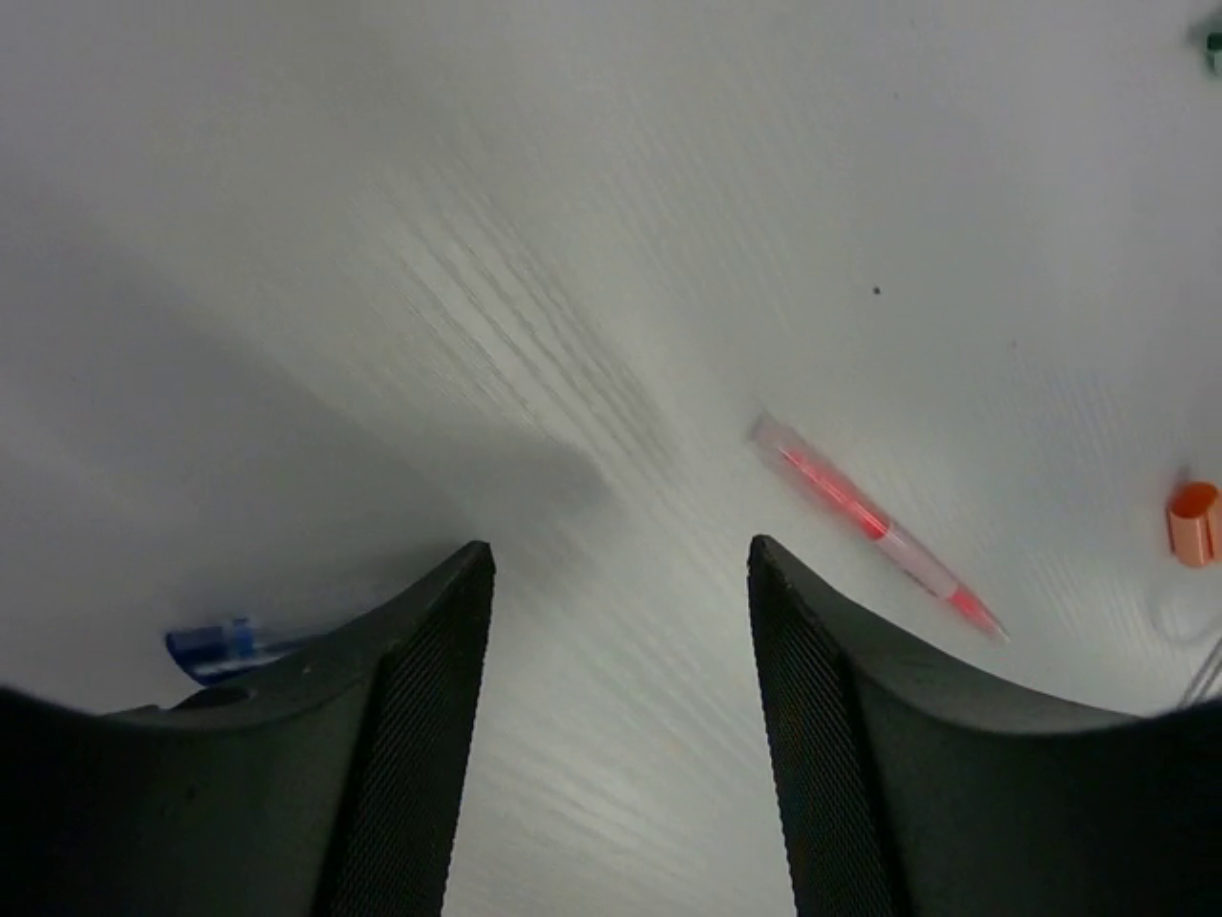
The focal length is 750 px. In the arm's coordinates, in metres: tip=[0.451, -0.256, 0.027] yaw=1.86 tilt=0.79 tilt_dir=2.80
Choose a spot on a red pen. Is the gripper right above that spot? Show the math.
Red pen: at (783, 447)
Where the gripper would land: (576, 531)
Offset right in the image ≈ 0.059 m
Offset up in the image ≈ 0.010 m
Image right, in the arm's axes = (cos(yaw), sin(yaw)) = (cos(1.86), sin(1.86)) = (-0.285, 0.958)
Image up, in the arm's axes = (-sin(yaw), cos(yaw)) = (-0.958, -0.285)
Move = offset right × image right + offset up × image up = 0.059 × (-0.285, 0.958) + 0.010 × (-0.958, -0.285) = (-0.026, 0.054) m
New position = tip + move = (0.451, -0.256) + (-0.026, 0.054) = (0.425, -0.202) m
Distance to move = √((-0.026)² + 0.054²) = 0.060 m
Lined up (within 0.02 m)? 0.060 ≥ 0.02, so no
